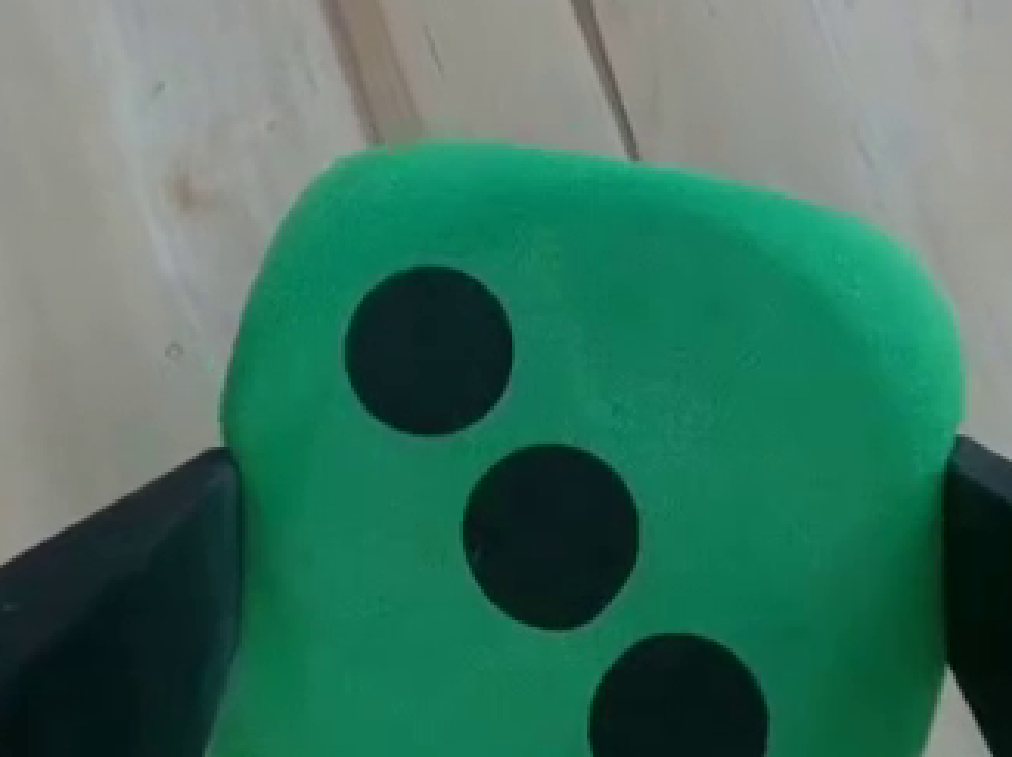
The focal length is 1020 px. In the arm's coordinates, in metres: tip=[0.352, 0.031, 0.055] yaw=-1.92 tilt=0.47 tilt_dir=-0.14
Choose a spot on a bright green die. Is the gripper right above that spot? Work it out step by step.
Bright green die: at (591, 398)
Spot straight below the gripper: (604, 501)
Offset right in the image ≈ -0.001 m
Offset up in the image ≈ 0.011 m
Image right, in the arm's axes = (cos(yaw), sin(yaw)) = (cos(-1.92), sin(-1.92)) = (-0.342, -0.940)
Image up, in the arm's axes = (-sin(yaw), cos(yaw)) = (0.940, -0.342)
Move = offset right · image right + offset up · image up = -0.001 · (-0.342, -0.940) + 0.011 · (0.940, -0.342) = (0.011, -0.003) m
New position = tip + move = (0.352, 0.031) + (0.011, -0.003) = (0.363, 0.028) m
Distance to move = √(0.011² + (-0.003)²) = 0.011 m
Lined up (within 0.02 m)? 0.011 < 0.02, so yes
